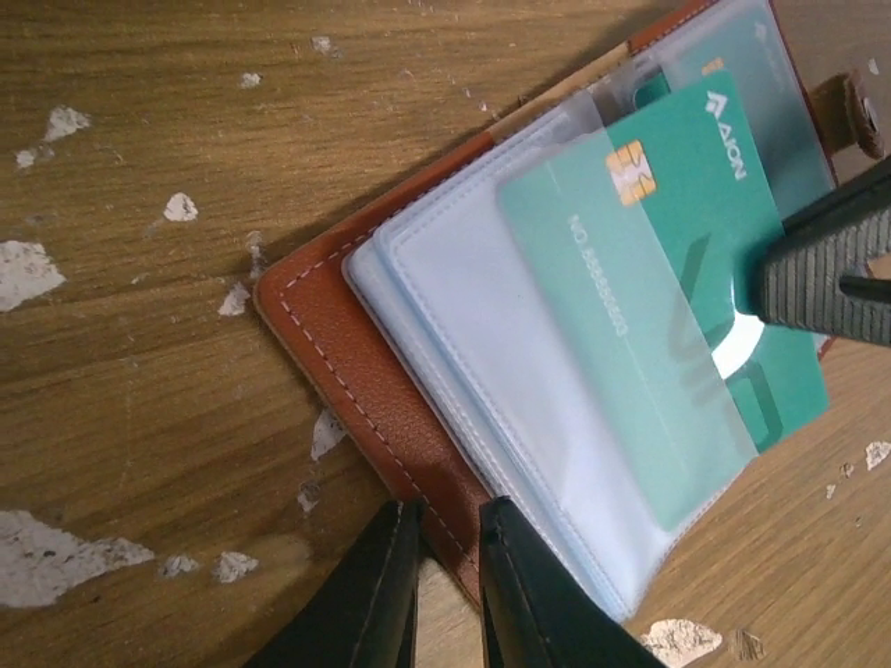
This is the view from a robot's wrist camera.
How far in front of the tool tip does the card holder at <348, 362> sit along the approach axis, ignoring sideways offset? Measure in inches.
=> Approximately 0.4 in.
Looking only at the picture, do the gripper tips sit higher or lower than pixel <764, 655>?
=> Higher.
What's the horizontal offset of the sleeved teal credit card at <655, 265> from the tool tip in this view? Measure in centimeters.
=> Right 4.3 cm.
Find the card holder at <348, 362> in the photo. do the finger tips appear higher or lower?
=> Lower.
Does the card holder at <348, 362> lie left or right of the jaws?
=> Left.
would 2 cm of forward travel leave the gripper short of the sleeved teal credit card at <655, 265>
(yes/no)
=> Yes.
